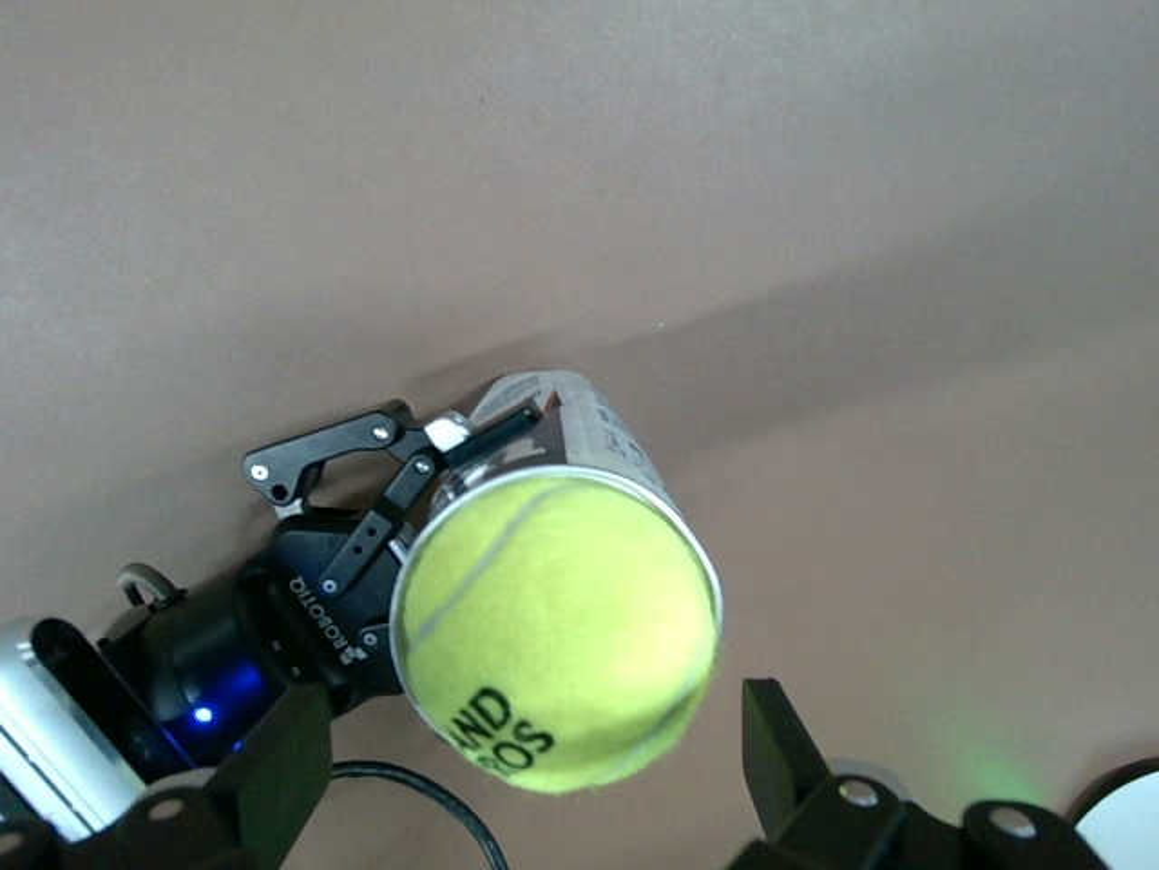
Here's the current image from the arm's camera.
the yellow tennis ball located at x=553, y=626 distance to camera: 0.163 metres
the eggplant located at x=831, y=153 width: no eggplant in view
